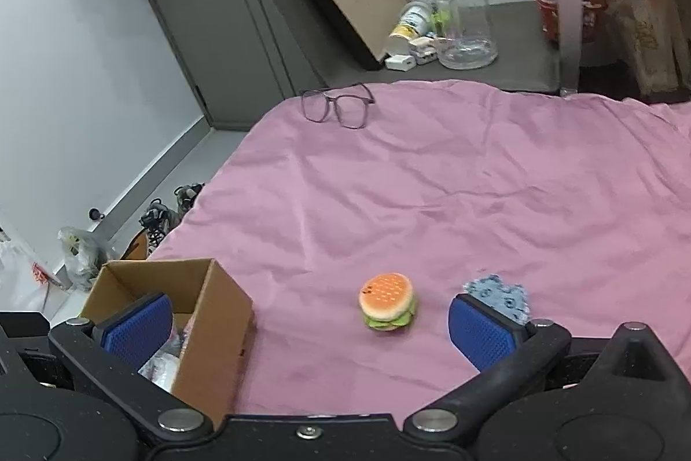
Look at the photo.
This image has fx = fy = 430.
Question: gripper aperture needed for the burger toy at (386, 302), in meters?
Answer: Roughly 0.050m.

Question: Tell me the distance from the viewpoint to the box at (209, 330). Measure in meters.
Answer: Its depth is about 0.359m.

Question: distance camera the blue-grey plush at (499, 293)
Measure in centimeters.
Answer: 34.3cm or so.

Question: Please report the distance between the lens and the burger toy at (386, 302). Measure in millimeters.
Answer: About 372mm from the camera.

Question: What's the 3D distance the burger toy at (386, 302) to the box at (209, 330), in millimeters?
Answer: 158mm

